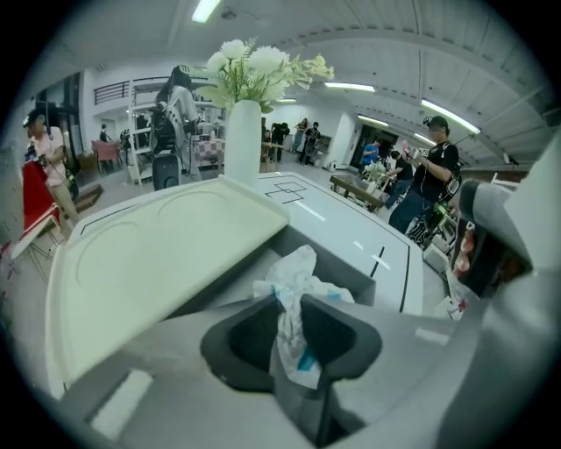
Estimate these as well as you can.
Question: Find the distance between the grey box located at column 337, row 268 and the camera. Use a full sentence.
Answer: From the viewpoint of this photo, the grey box located at column 337, row 268 is 5.3in away.

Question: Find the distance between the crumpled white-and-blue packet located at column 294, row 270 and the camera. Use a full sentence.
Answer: From the viewpoint of this photo, the crumpled white-and-blue packet located at column 294, row 270 is 4.7in away.

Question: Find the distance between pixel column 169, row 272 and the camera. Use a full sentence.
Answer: From the viewpoint of this photo, pixel column 169, row 272 is 3.0in away.

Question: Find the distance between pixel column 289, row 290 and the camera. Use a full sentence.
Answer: From the viewpoint of this photo, pixel column 289, row 290 is 4.2in away.

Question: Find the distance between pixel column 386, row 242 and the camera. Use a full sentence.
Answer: From the viewpoint of this photo, pixel column 386, row 242 is 11.4in away.

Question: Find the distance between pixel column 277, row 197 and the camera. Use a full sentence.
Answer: From the viewpoint of this photo, pixel column 277, row 197 is 14.1in away.

